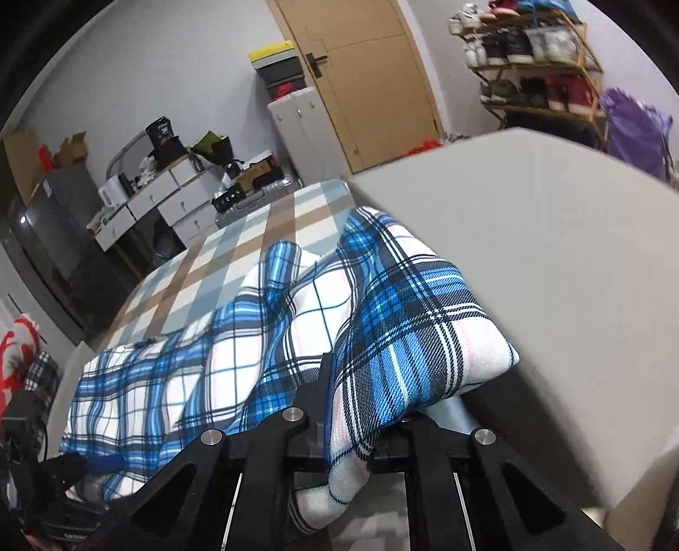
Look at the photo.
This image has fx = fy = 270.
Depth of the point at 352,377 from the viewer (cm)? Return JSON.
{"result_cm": 8.8}

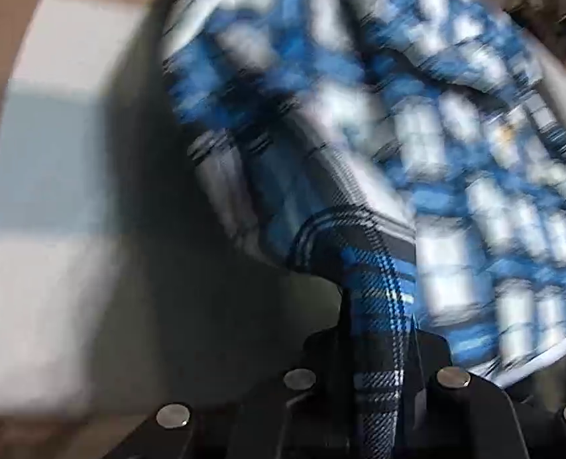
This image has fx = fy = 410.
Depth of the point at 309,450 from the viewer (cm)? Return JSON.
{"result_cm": 7.1}

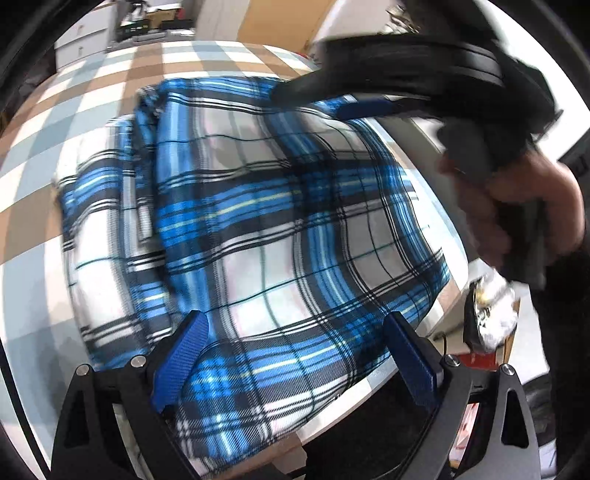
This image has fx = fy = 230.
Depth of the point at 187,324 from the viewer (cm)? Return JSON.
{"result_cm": 8.8}

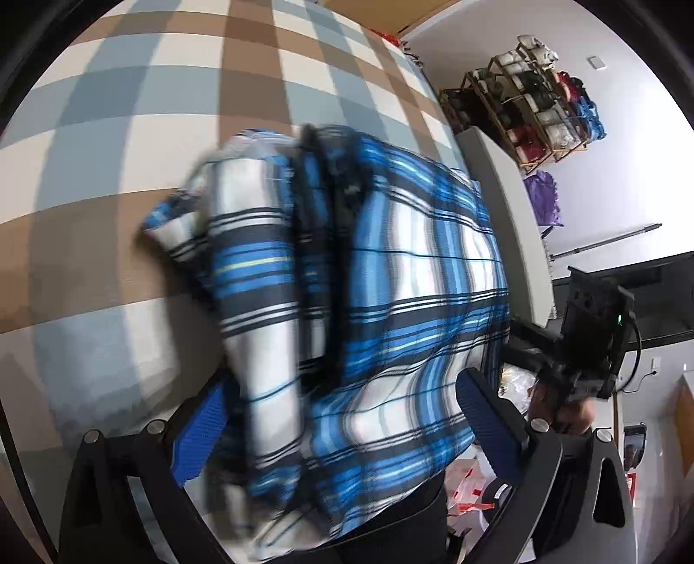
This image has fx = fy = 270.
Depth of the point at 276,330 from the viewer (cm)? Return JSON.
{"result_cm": 9.8}

